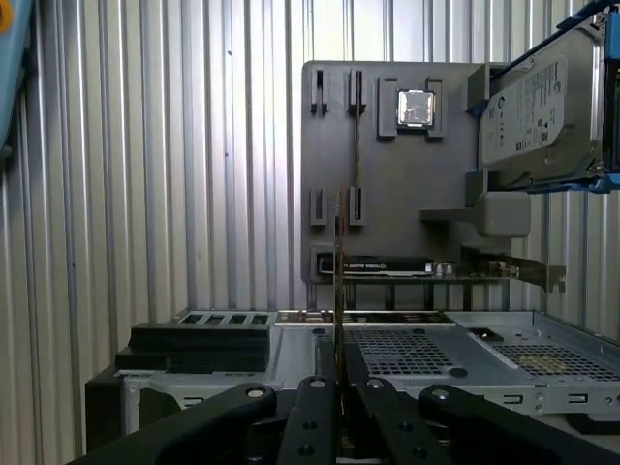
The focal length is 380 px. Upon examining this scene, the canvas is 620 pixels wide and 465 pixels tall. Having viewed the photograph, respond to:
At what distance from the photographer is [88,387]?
20.9 cm

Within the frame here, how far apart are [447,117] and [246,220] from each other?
218 millimetres

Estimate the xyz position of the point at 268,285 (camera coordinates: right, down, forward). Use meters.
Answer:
(-0.041, 0.048, 0.379)

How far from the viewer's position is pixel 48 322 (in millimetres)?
377

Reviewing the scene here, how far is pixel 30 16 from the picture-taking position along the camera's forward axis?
36.3 centimetres

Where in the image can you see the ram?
[338,281]

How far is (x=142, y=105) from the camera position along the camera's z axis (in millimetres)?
369

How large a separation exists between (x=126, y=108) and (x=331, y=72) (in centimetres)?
20.2

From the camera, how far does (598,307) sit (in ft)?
1.27

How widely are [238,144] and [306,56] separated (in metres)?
0.11

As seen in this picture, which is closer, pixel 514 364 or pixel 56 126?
pixel 514 364

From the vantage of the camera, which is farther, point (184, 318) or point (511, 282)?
point (511, 282)

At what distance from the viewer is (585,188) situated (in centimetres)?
23.6

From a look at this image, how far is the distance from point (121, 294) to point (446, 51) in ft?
1.31

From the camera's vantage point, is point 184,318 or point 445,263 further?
point 184,318

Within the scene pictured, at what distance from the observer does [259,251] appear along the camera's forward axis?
0.38m

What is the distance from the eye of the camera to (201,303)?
14.92 inches

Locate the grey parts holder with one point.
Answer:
(387, 174)

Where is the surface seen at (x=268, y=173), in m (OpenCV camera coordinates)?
(-0.041, -0.062, 0.374)
